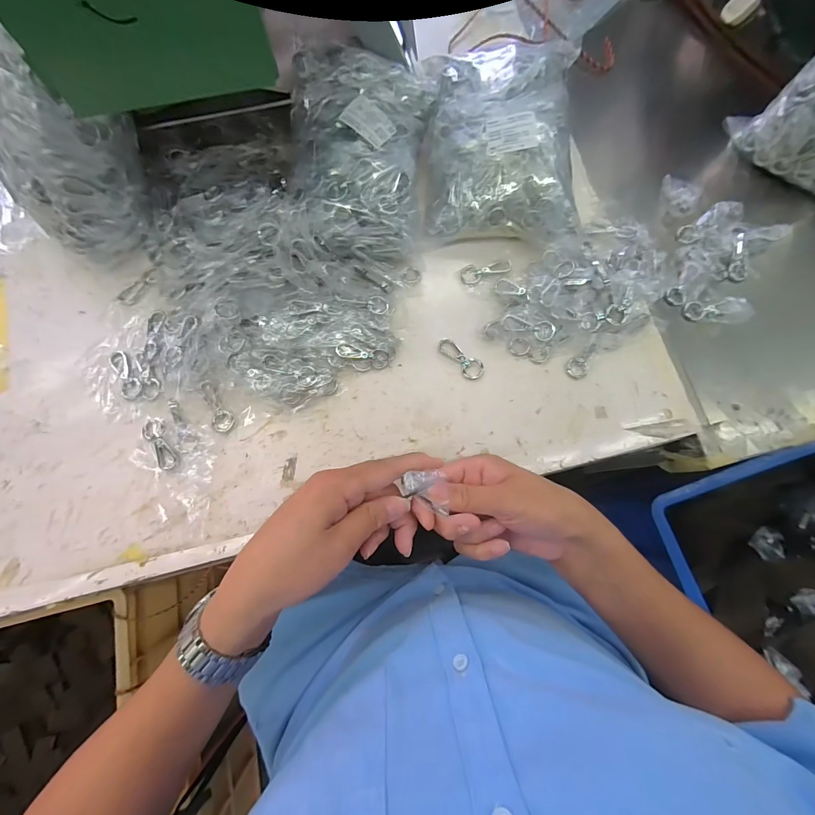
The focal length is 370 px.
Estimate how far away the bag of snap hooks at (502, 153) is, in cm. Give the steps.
Edge pixels: (511, 43), (511, 237)
True size ≈ 21.7 cm
Apparent size = 237 - 43 = 194 px
Distance = focal length * true size / apparent size = 370 * 21.7 / 194 = 41.4 cm
